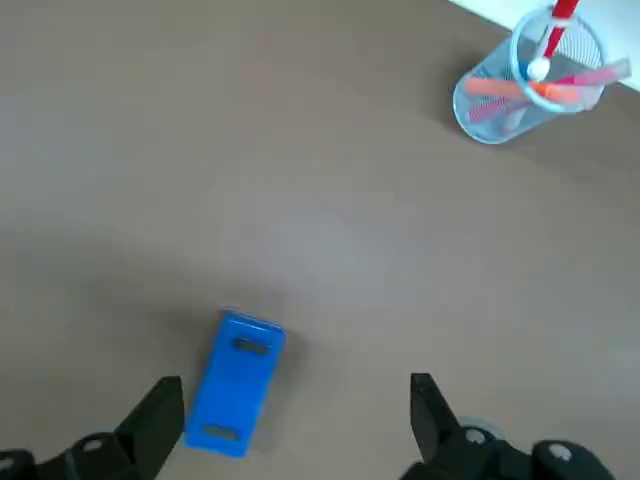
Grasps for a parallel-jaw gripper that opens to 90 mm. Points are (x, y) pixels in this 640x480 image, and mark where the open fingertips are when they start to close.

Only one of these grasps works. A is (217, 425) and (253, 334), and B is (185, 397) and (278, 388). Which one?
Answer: B

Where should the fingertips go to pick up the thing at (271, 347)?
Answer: [[194, 368], [276, 392]]

